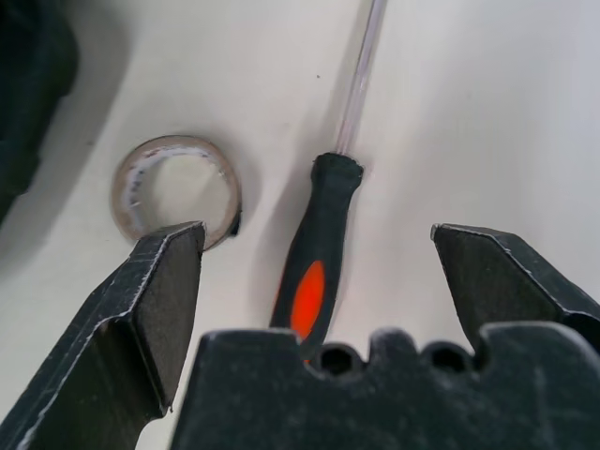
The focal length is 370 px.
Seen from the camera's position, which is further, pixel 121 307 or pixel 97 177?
pixel 97 177

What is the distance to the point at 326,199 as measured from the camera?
15.6cm

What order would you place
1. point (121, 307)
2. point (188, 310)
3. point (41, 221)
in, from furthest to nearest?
point (41, 221) > point (188, 310) > point (121, 307)

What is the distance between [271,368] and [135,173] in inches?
5.07

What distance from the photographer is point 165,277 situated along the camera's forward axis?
0.231ft

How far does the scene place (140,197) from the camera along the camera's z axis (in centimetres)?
15.8

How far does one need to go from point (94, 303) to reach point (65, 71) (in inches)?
5.00

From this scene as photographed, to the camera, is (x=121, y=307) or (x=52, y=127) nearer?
(x=121, y=307)

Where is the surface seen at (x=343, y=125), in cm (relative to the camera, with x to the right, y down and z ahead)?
(2.1, -4.4, 16.4)

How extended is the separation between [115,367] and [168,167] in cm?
11.5

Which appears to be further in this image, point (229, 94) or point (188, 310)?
point (229, 94)

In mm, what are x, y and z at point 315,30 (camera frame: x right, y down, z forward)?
(9, -85, 162)

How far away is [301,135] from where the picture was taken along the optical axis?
16.4 centimetres

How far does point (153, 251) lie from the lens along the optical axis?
0.072 metres

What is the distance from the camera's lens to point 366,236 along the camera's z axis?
0.541 feet

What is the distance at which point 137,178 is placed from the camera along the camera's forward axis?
0.513 feet

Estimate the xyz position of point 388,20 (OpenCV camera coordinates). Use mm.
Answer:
(43, -93, 168)

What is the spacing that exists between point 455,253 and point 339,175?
0.246ft

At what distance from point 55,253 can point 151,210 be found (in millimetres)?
42

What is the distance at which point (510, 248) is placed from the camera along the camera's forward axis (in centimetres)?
7.2

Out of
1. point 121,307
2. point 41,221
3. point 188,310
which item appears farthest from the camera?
point 41,221

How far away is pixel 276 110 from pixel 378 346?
127 millimetres

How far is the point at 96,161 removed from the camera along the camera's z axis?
156mm
